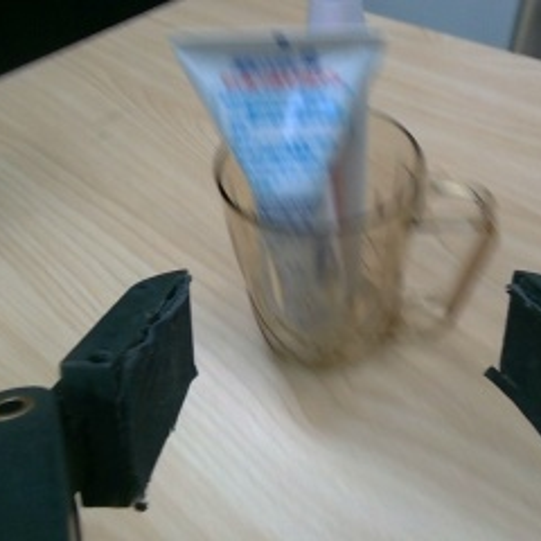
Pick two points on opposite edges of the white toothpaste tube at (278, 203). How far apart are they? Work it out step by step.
Real span ≈ 11.6 cm
Endpoints: (278, 32), (278, 314)
Span in pixels = 314 - 32 = 282 px
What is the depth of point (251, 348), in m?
0.249
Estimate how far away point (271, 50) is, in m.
0.169
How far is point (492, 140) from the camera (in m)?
0.348
